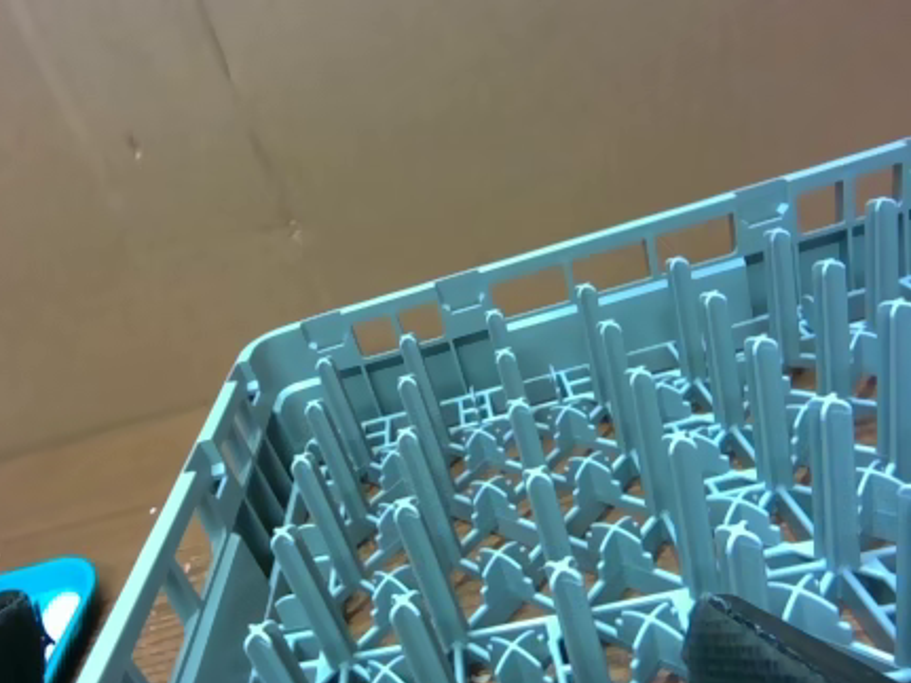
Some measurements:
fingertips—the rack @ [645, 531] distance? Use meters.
around 0.26 metres
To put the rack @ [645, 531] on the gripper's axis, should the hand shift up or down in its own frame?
down
